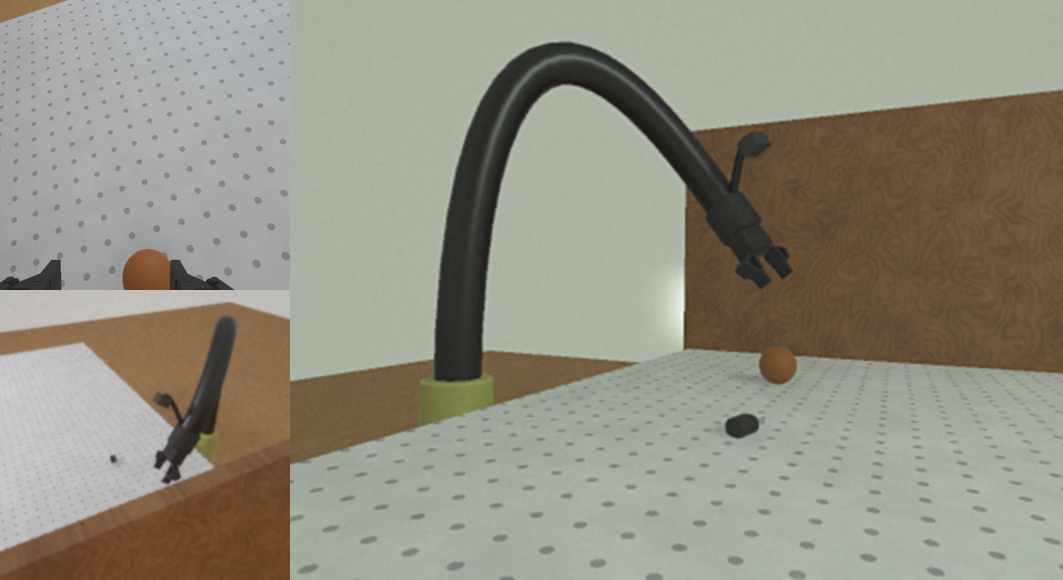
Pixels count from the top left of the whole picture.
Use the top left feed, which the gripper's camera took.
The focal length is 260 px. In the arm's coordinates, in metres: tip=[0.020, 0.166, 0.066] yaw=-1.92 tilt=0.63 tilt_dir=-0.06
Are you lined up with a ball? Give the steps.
Ball: pixel (147, 271)
Going straight down, the gripper lands at: (142, 280)
Gap right in the image: about 0.005 m
Gap up in the image: about 0.007 m
Image right, in the arm's axes = (cos(yaw), sin(yaw)) = (cos(-1.92), sin(-1.92)) = (-0.342, -0.940)
Image up, in the arm's axes = (-sin(yaw), cos(yaw)) = (0.940, -0.342)
Move = gap right * image right + gap up * image up = 0.005 * (-0.342, -0.940) + 0.007 * (0.940, -0.342) = (0.005, -0.007) m
New position = tip + move = (0.020, 0.166) + (0.005, -0.007) = (0.025, 0.159) m
Distance to move = sqrt(0.005^2 + (-0.007)^2) = 0.009 m
Lined up (within 0.02 m)? 0.009 < 0.02, so yes
